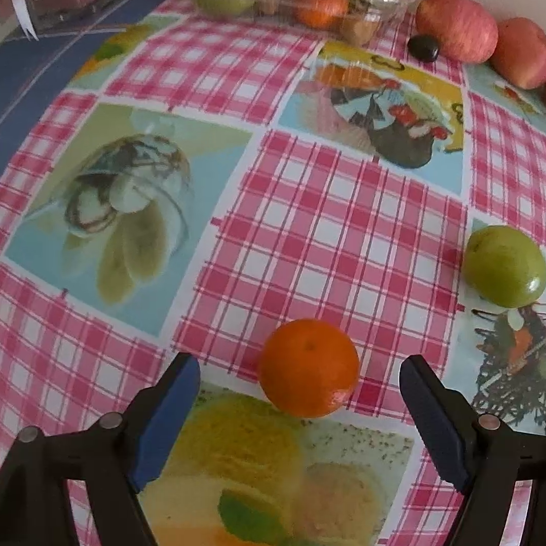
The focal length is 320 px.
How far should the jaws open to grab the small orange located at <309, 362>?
35 millimetres.

